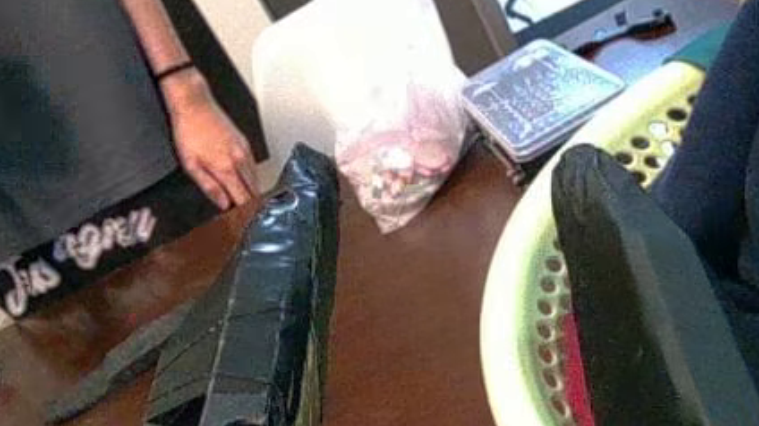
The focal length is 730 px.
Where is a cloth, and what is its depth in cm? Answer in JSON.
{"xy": [169, 210], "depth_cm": 77.1}
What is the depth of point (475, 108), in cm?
55.0
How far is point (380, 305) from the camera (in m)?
0.469
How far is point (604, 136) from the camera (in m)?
0.319
